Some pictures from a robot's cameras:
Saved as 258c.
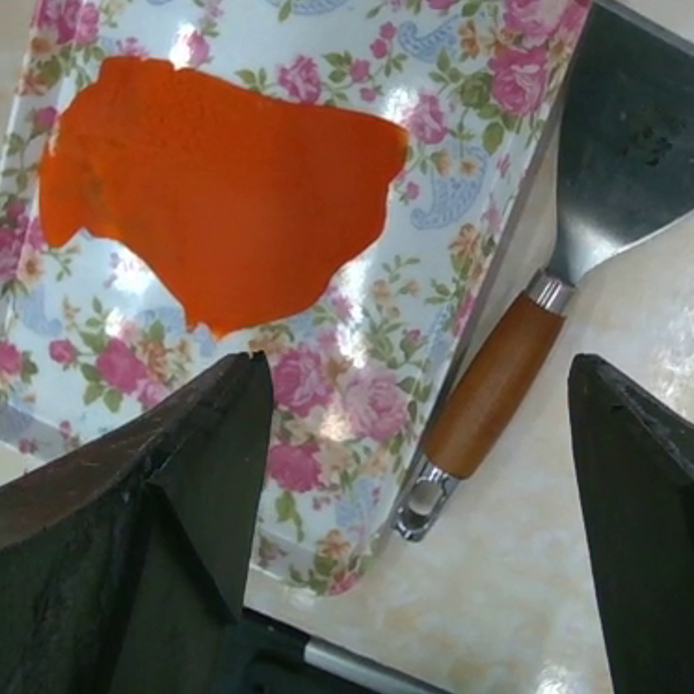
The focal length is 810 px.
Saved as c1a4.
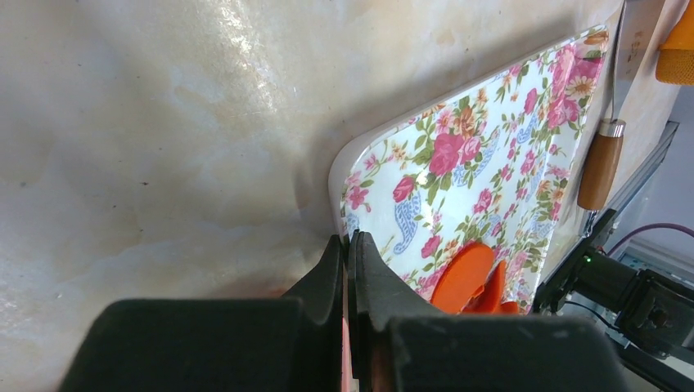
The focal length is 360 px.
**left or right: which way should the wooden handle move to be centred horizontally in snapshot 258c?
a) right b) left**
b

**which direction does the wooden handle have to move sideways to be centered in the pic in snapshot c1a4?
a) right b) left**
b

